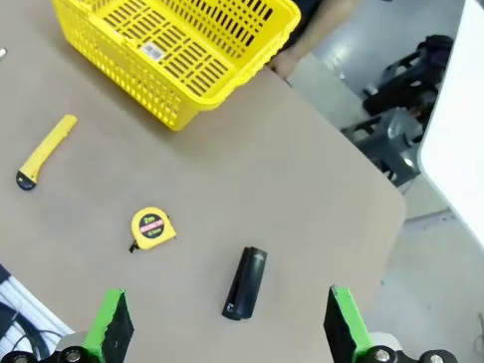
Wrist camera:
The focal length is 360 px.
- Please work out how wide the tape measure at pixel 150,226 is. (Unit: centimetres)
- Somewhere near 5.9cm.
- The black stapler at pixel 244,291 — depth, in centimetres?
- I'd say 53.5cm.
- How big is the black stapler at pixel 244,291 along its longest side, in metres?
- It measures roughly 0.115m.
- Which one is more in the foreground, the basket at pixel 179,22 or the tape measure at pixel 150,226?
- That would be the tape measure.
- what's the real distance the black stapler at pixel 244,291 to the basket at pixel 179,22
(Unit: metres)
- Around 0.509m, point to point.
